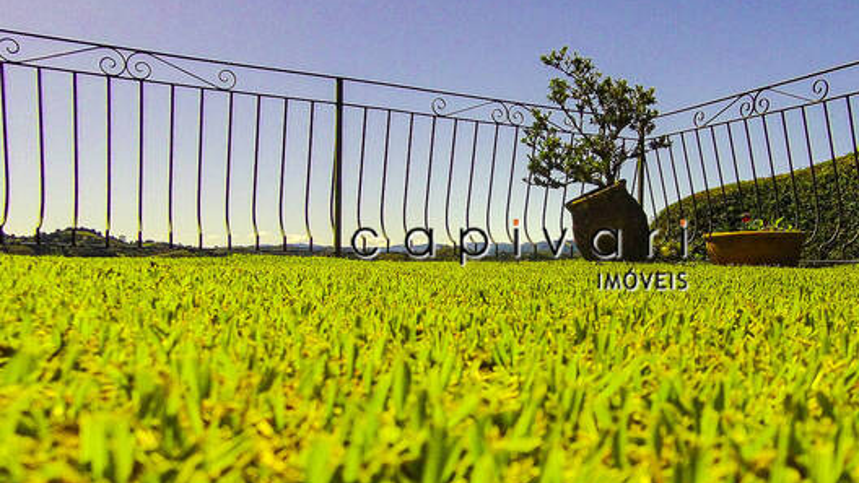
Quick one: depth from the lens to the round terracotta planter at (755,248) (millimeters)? about 3140 mm
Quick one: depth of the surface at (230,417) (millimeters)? about 889 mm
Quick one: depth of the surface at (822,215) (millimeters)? about 4191 mm
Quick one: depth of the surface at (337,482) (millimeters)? about 819 mm
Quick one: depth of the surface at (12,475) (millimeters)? about 807 mm
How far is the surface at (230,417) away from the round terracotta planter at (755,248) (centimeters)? about 269.9 cm
